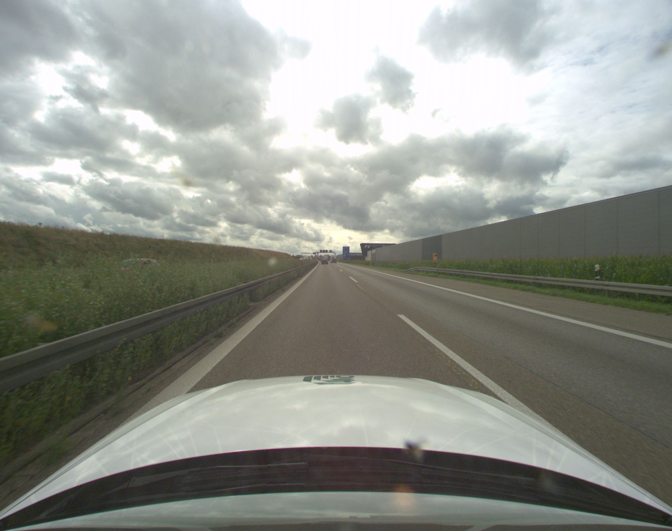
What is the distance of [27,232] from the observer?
90.3ft

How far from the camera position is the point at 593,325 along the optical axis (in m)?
7.13

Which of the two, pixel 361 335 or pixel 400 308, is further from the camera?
pixel 400 308

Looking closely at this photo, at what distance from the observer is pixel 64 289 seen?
337 centimetres

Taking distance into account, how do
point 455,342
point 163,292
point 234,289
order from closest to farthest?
point 163,292
point 455,342
point 234,289

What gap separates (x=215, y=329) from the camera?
6.88 meters

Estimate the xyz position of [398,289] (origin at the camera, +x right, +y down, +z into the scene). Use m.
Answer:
(3.02, 1.12, 15.47)

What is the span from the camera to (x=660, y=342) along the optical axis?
5.72 meters

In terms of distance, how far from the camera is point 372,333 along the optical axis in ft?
20.8

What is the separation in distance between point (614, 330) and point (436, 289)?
28.7 ft

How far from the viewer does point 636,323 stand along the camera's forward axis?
24.6 ft

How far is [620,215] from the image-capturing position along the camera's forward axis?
206 feet

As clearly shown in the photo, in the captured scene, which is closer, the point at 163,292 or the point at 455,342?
the point at 163,292

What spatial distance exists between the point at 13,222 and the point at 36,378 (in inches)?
1458

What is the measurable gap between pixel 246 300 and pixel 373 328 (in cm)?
461

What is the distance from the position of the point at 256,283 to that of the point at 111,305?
801cm

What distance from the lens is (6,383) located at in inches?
99.2

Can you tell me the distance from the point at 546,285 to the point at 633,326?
33.5 feet

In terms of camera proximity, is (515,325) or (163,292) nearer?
(163,292)

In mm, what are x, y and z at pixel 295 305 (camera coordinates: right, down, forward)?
(-1359, 1280, 10237)

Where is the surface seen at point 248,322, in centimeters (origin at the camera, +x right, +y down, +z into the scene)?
(-212, 136, 754)

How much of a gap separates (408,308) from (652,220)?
7167cm

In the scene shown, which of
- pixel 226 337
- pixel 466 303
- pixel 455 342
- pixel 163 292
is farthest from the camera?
pixel 466 303
